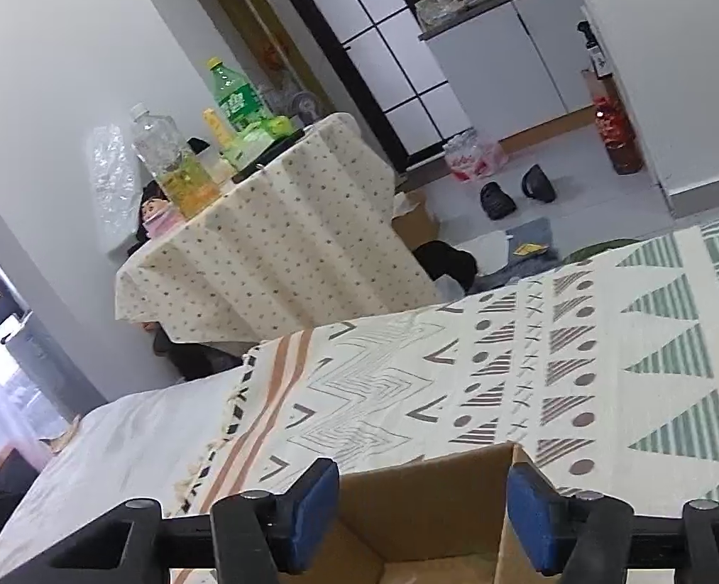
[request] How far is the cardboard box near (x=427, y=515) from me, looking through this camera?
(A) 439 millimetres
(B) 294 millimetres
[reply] (B)
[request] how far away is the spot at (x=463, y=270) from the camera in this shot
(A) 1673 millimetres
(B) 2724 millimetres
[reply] (A)
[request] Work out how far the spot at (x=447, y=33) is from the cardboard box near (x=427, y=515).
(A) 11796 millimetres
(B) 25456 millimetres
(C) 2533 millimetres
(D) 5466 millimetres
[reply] (C)
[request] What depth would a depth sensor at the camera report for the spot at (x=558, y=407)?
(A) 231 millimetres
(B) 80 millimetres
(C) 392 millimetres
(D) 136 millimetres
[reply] (C)
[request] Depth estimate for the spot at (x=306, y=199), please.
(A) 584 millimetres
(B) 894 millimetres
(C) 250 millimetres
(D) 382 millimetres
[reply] (B)
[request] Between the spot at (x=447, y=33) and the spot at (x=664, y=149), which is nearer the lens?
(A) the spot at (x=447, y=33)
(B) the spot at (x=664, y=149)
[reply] (B)
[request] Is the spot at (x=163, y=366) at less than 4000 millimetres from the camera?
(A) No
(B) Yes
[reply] (B)
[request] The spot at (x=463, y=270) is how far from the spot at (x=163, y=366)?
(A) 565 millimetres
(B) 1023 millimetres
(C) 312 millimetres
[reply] (B)
